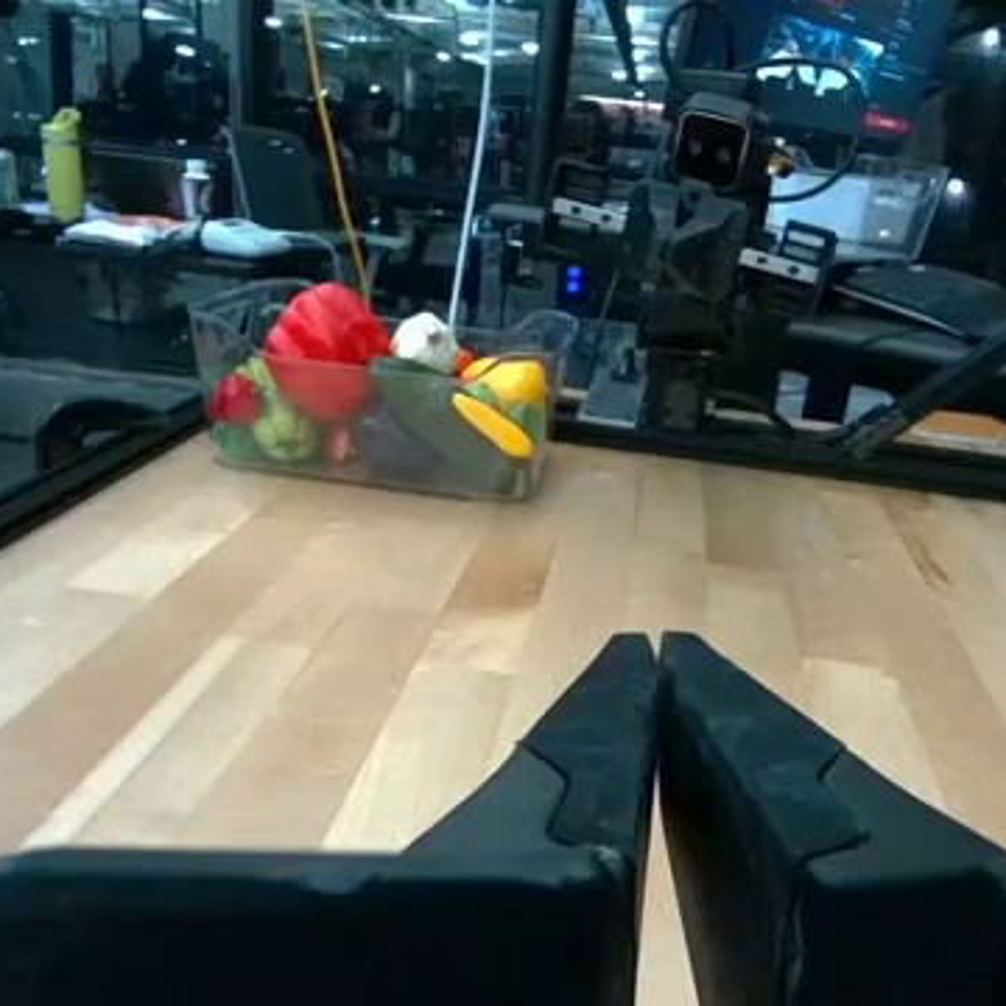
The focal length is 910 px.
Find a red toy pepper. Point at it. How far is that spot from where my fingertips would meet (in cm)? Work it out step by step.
Where the fingertips would meet: pixel (659, 671), depth ≈ 11.0 cm
Red toy pepper: pixel (328, 331), depth ≈ 61.0 cm
Ahead = object depth - fingertip depth = 61.0 - 11.0 = 50.0 cm
Right of the fingertips ≈ -17.7 cm
Down from the fingertips ≈ -14.2 cm
Straight-line distance = √(ahead² + right² + down²) = √(50.0² + (-17.7)² + (-14.2)²) = 54.9 cm
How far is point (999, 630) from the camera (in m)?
0.52
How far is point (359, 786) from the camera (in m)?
0.34
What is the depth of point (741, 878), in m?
0.07
